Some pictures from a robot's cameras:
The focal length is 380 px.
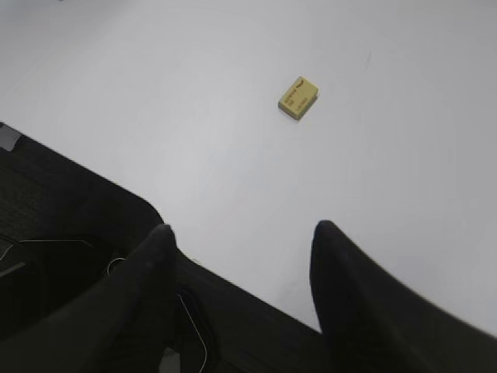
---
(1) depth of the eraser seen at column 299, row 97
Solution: around 33 cm
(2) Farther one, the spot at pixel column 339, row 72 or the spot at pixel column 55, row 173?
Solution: the spot at pixel column 55, row 173
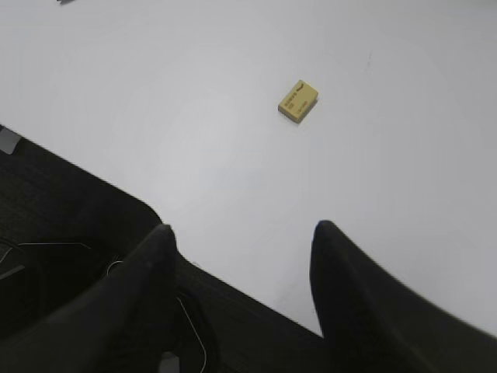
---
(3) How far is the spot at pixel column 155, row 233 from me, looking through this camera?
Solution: around 11 cm
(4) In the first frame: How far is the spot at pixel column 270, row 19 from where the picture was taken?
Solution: around 36 cm
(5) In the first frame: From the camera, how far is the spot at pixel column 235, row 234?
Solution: around 31 cm
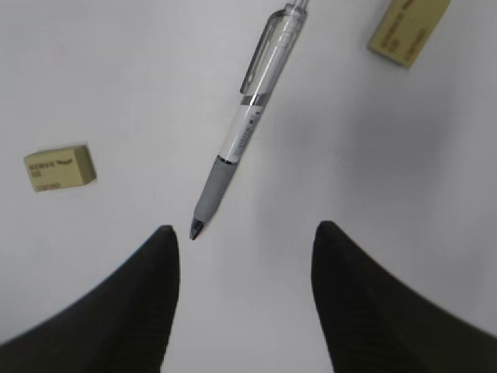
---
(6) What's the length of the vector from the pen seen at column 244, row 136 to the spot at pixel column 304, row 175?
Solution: around 4 cm
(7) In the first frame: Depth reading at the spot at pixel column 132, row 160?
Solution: around 32 cm
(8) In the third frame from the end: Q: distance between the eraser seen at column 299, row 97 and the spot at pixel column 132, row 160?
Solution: around 15 cm
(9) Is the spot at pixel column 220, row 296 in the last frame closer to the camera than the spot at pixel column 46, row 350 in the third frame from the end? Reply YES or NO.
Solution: NO
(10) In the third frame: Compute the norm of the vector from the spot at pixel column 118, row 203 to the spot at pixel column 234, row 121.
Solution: around 9 cm
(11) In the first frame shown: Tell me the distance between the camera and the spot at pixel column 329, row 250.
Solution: around 10 cm
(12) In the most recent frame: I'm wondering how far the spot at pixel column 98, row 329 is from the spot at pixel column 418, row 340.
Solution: around 5 cm
